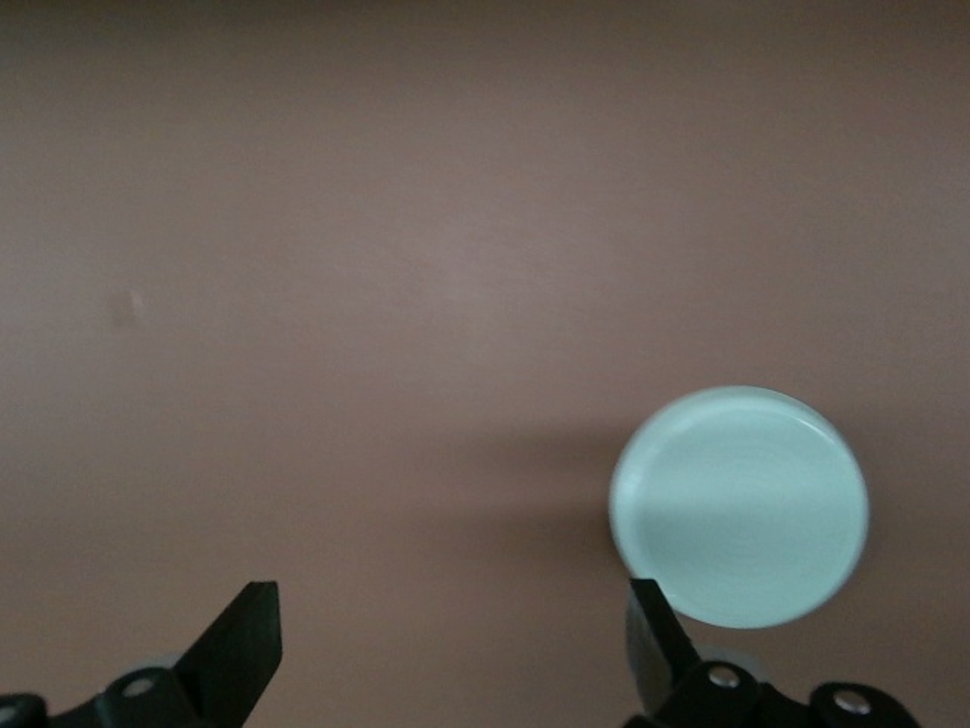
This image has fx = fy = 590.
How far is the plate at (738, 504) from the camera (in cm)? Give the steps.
True size ≈ 16.9 cm
Opposite edges: (610, 507), (867, 507)
Size in pixels = 867 - 610 = 257 px
Depth = focal length × true size / size in pixels = 590 × 16.9 / 257 = 38.8 cm
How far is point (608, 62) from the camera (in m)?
0.425
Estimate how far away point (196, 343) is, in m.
0.473
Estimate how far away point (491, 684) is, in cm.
46.1
